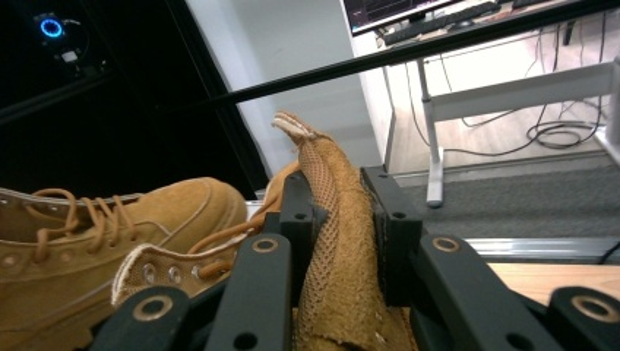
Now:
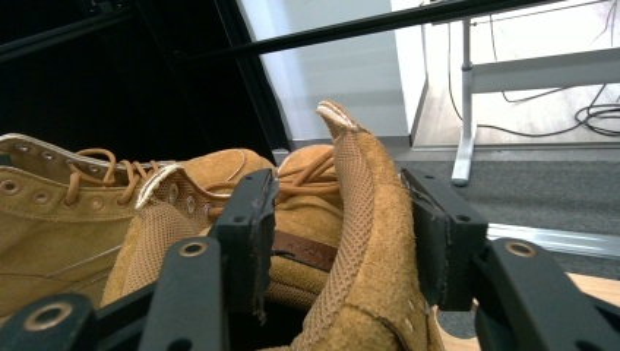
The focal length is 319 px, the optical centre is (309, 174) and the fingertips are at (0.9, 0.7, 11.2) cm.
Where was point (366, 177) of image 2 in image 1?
[329, 185]
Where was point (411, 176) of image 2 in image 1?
[367, 176]
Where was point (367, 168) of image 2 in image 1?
[330, 175]
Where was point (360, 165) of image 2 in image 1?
[322, 173]
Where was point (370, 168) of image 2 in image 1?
[333, 174]
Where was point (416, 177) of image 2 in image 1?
[369, 176]
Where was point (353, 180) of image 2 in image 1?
[316, 190]
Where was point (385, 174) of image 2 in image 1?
[348, 180]
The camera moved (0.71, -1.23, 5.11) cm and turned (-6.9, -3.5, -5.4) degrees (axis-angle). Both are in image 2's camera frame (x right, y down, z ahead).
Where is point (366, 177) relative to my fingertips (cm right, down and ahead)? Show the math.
In image 1: (329, 185)
Lens distortion: small
With the camera's turn undone = (329, 185) rotated by (6.9, 3.5, 5.4) degrees = (349, 149)
Shift in y = 149 − 177 = -28 px
Pixels from centre = 149 − 174 = -25 px
Depth = (focal length × move down − pixels from centre × move ahead) / shift = (319 × (-1.23) − (-25) × 5.11) / (-28) = (-392.37 − (-127.75)) / (-28) = -264.62 / (-28) = 9.5 cm
Right of the camera = (x − centre x) × depth / focal length = (366 − 309) × 9.5 / 319 = 1.7 cm
Down from the camera = (y − centre y) × depth / focal length = (177 − 174) × 9.5 / 319 = 0.1 cm
Offset = (right, down, depth) − fingertips = (1.7, 0.1, 9.5) − (0.9, 0.7, 11.2) = (0.8, -0.6, -1.7) cm
Between the fingers? maybe
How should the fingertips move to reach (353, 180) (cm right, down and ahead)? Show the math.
In image 1: (316, 190)
Lens distortion: small
With the camera's turn undone = (316, 190) rotated by (6.9, 3.5, 5.4) degrees = (336, 153)
Shift in y = 153 − 180 = -27 px
Pixels from centre = 153 − 174 = -21 px
Depth = (focal length × move down − pixels from centre × move ahead) / shift = (319 × (-1.23) − (-21) × 5.11) / (-27) = (-392.37 − (-107.31)) / (-27) = -285.06 / (-27) = 10.6 cm
Right of the camera = (x − centre x) × depth / focal length = (353 − 309) × 10.6 / 319 = 1.5 cm
Down from the camera = (y − centre y) × depth / focal length = (180 − 174) × 10.6 / 319 = 0.2 cm
Offset = (right, down, depth) − fingertips = (1.5, 0.2, 10.6) − (0.9, 0.7, 11.2) = (0.6, -0.5, -0.6) cm
Between the fingers? yes
